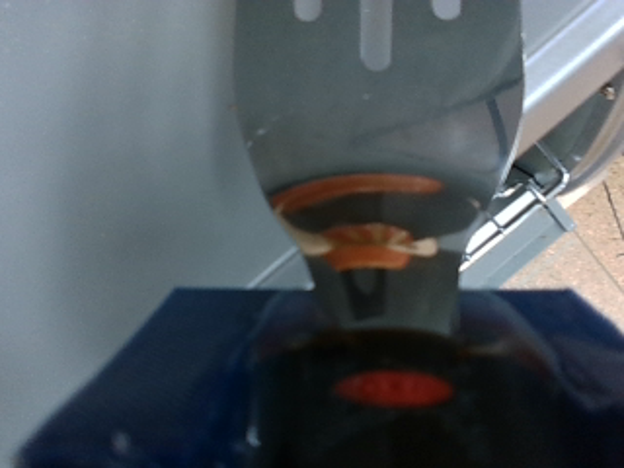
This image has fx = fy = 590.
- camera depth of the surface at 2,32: 13.7 centimeters
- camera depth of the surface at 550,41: 14.6 centimeters
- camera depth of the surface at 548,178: 25.7 centimeters
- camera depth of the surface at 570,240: 37.4 centimeters
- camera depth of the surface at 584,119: 22.2 centimeters
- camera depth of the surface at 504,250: 30.7 centimeters
